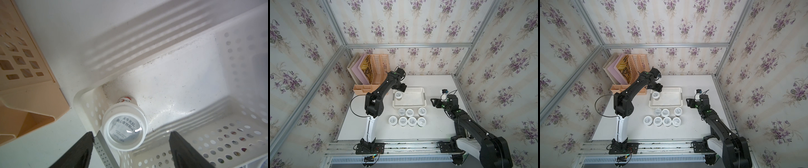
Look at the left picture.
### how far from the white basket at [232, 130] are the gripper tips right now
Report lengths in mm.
roughly 234 mm

